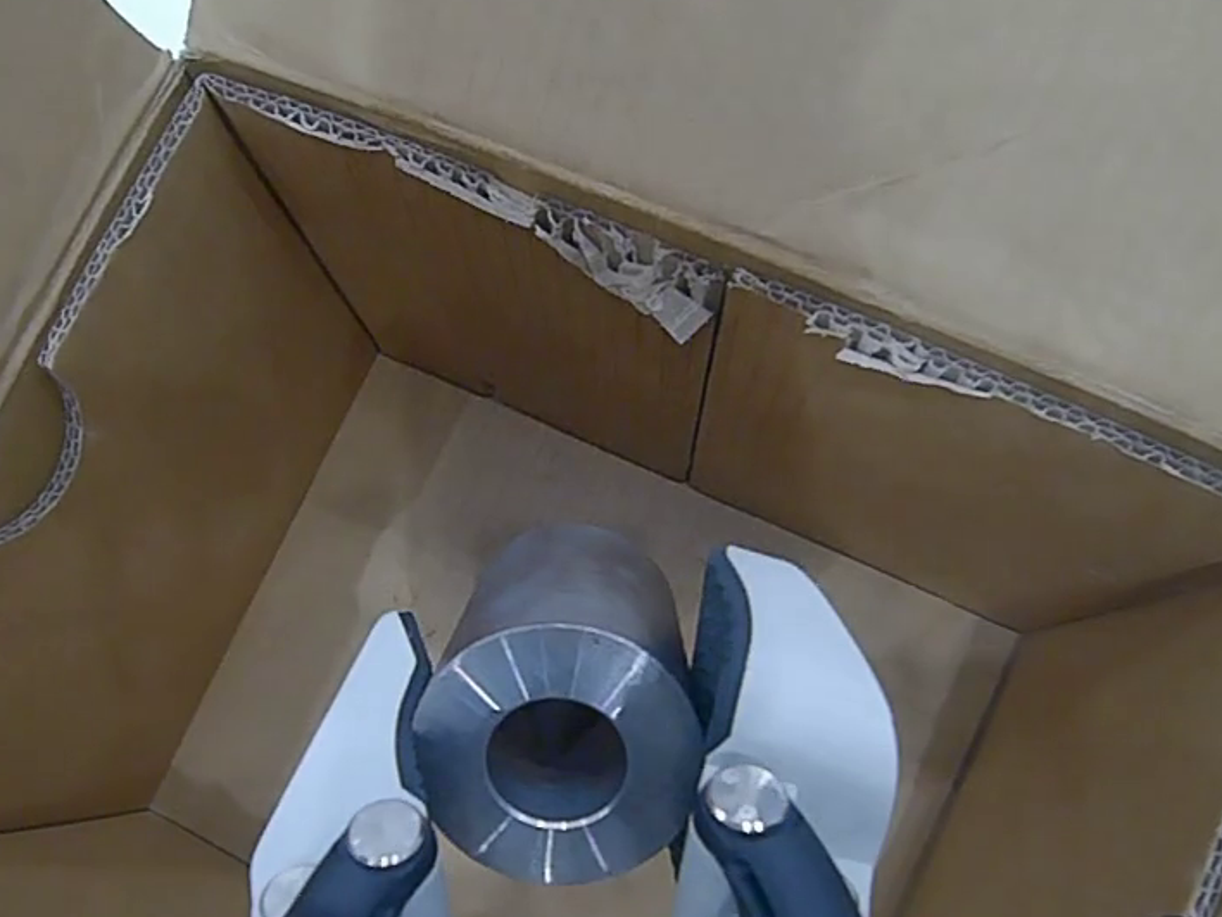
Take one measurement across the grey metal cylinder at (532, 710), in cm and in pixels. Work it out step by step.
True size ≈ 3.4 cm
Edges: (415, 736), (685, 678)
Size in the image = √((685 - 415)² + (736 - 678)²) = 276 px
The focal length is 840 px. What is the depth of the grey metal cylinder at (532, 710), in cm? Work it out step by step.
Depth = focal length × true size / size in the image = 840 × 3.4 / 276 = 10.3 cm
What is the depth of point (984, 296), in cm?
17.9
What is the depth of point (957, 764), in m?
0.315
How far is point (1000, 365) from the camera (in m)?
0.183
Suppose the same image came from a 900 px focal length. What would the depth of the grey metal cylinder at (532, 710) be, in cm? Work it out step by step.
Depth = focal length × true size / size in the image = 900 × 3.4 / 276 = 11.1 cm
